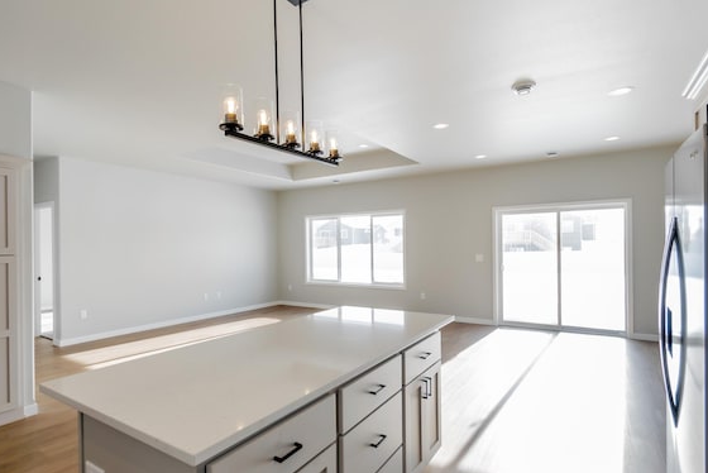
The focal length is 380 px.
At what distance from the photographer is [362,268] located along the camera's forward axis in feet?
25.1

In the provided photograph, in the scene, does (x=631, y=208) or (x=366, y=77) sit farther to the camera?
(x=631, y=208)

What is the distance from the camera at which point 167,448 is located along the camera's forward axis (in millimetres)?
896

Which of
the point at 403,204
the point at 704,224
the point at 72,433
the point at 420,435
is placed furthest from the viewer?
the point at 403,204

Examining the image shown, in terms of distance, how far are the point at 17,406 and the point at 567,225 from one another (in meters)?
6.68

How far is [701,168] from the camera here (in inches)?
51.3

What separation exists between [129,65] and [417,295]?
5.53 m

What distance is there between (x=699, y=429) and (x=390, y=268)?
239 inches

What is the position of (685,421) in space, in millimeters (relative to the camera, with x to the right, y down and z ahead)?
(1231, 691, 1461)

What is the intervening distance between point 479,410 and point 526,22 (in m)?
2.77

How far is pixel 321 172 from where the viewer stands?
6751 millimetres

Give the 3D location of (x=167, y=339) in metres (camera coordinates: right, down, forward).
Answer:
(-2.62, 1.45, 5.23)

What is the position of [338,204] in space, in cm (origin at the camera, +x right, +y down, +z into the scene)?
(-33, -64, 775)

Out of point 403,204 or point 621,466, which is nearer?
point 621,466

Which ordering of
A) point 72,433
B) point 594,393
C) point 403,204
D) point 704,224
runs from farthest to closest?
point 403,204
point 594,393
point 72,433
point 704,224

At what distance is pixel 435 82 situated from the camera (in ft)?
10.1

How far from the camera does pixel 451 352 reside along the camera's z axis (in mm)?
4717

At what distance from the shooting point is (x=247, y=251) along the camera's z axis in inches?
304

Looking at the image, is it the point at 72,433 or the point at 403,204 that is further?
the point at 403,204

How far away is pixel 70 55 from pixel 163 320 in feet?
15.3

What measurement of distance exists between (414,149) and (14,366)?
4594mm

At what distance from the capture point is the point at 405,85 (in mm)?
3107

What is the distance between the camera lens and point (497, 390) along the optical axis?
3.55 metres
